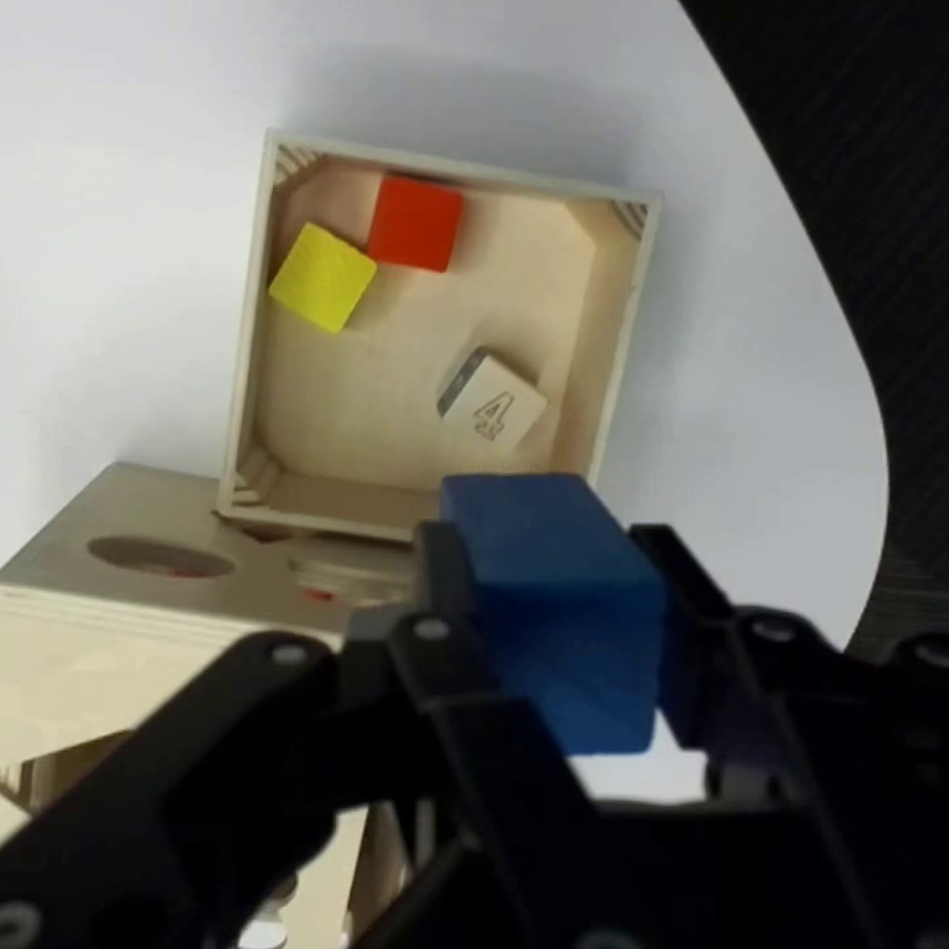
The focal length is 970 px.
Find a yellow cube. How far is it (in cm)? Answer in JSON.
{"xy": [323, 278], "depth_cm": 35.0}
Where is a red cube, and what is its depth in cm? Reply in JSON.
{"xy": [418, 226], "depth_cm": 34.8}
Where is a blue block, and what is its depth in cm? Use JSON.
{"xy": [568, 606], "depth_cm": 14.3}
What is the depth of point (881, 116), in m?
1.087
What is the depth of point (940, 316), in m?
1.144
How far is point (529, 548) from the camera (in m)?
0.155
